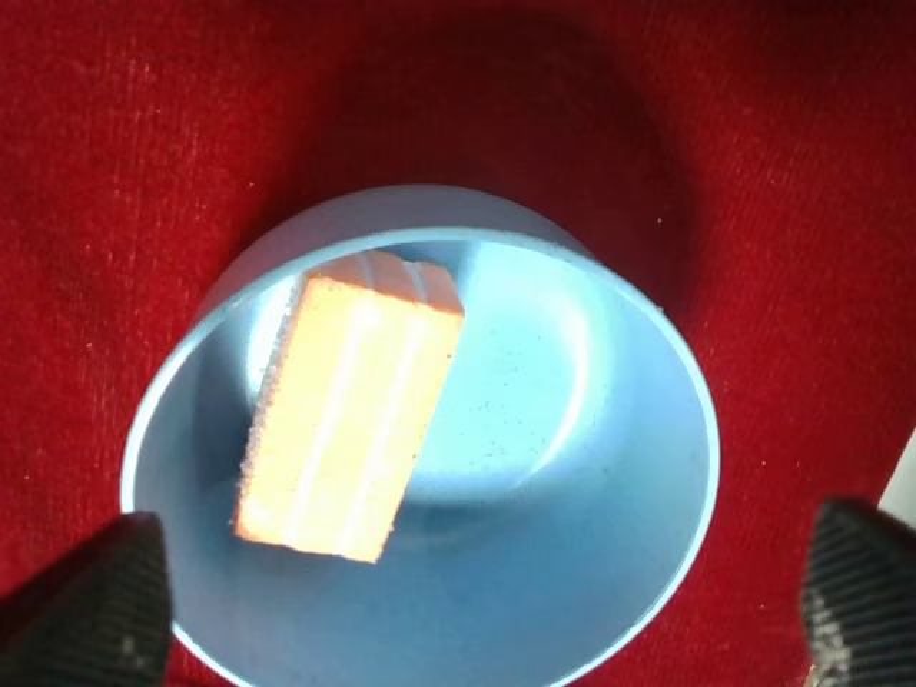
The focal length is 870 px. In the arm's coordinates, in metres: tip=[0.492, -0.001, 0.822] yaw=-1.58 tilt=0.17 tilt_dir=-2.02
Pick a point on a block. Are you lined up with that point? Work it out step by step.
Block: at (351, 408)
Spot straight below the gripper: (432, 354)
Gap right in the image ≈ -0.018 m
Gap up in the image ≈ -0.011 m
Image right, in the arm's axes = (cos(yaw), sin(yaw)) = (cos(-1.58), sin(-1.58)) = (-0.009, -1.000)
Image up, in the arm's axes = (-sin(yaw), cos(yaw)) = (1.000, -0.009)
Move = gap right × image right + gap up × image up = -0.018 × (-0.009, -1.000) + (-0.011) × (1.000, -0.009) = (-0.011, 0.018) m
New position = tip + move = (0.492, -0.001) + (-0.011, 0.018) = (0.481, 0.017) m
Distance to move = √((-0.011)² + 0.018²) = 0.021 m
Lined up (within 0.02 m)? 0.021 ≥ 0.02, so no
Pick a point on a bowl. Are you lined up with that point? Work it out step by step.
Bowl: at (673, 431)
Spot straight below the gripper: (432, 354)
Gap right in the image ≈ 0.050 m
Gap up in the image ≈ -0.018 m
Image right, in the arm's axes = (cos(yaw), sin(yaw)) = (cos(-1.58), sin(-1.58)) = (-0.009, -1.000)
Image up, in the arm's axes = (-sin(yaw), cos(yaw)) = (1.000, -0.009)
Move = gap right × image right + gap up × image up = 0.050 × (-0.009, -1.000) + (-0.018) × (1.000, -0.009) = (-0.018, -0.050) m
New position = tip + move = (0.492, -0.001) + (-0.018, -0.050) = (0.474, -0.051) m
Distance to move = √((-0.018)² + (-0.050)²) = 0.053 m
Lined up (within 0.02 m)? 0.053 ≥ 0.02, so no
